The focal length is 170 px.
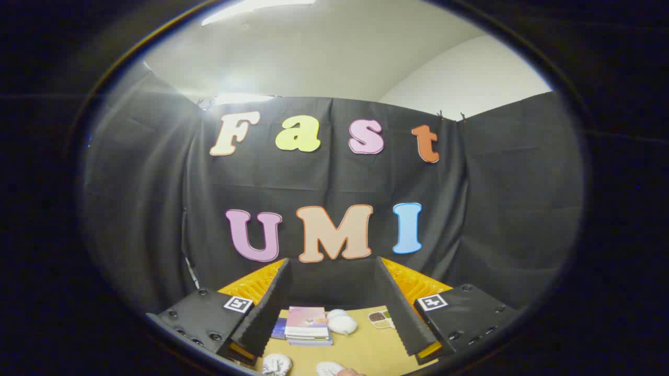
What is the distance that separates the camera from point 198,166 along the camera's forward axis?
28.52 inches

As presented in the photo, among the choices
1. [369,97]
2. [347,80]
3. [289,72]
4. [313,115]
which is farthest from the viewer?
[369,97]

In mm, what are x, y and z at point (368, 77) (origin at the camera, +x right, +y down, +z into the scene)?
(399, -1827, 1757)

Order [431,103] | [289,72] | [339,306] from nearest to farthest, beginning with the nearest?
[339,306]
[431,103]
[289,72]

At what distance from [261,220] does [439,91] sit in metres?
1.902

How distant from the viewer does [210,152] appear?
74.7 cm

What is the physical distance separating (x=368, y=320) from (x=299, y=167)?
2.990ft

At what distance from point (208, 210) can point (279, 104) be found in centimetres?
79.6

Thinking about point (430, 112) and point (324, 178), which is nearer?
point (324, 178)

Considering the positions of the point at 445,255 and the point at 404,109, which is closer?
the point at 445,255

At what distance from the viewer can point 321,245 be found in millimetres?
767

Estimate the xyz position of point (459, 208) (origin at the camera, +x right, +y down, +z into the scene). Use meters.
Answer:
(0.720, 0.090, 0.840)

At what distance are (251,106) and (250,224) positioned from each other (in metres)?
0.794

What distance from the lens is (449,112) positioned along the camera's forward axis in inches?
42.18

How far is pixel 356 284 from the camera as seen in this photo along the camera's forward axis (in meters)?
0.759

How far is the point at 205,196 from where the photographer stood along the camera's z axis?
0.722 metres

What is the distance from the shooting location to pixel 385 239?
0.806 m

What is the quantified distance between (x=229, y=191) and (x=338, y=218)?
577 millimetres

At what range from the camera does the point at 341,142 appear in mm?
838

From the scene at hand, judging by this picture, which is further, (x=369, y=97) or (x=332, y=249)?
(x=369, y=97)

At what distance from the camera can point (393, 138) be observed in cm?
88.0

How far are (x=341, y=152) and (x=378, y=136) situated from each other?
0.803 ft

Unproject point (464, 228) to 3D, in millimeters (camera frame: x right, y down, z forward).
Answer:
(768, 238, 823)
